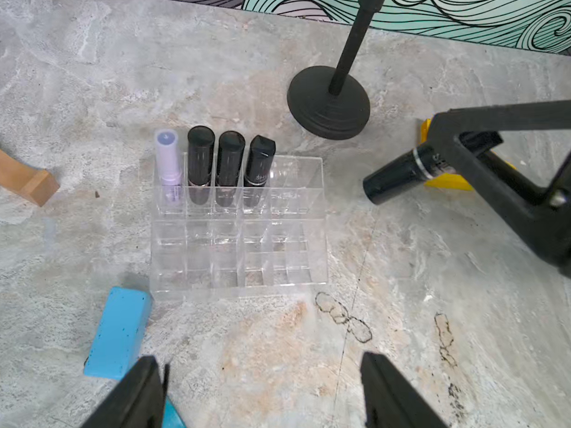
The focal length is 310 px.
Is the light blue block @ (112, 358) less than 350 millimetres from where the fingers end?
[A] No
[B] Yes
Answer: [B] Yes
Looking down from my wrist, is the wooden block @ (32, 183) off to my left?
[A] Yes
[B] No
Answer: [A] Yes
What is the remaining forward travel for the fingers to reach the wooden block @ (32, 183)?
[A] 127 millimetres
[B] 186 millimetres
[C] 87 millimetres
[D] 59 millimetres
Answer: [B] 186 millimetres
